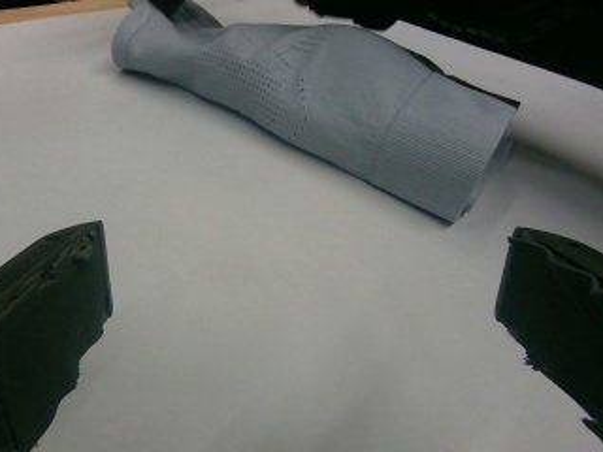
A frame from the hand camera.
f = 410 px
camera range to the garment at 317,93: 10.1 in
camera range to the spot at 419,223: 9.4 in
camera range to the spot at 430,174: 9.2 in
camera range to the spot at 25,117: 9.6 in
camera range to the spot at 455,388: 6.5 in
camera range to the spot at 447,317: 7.5 in
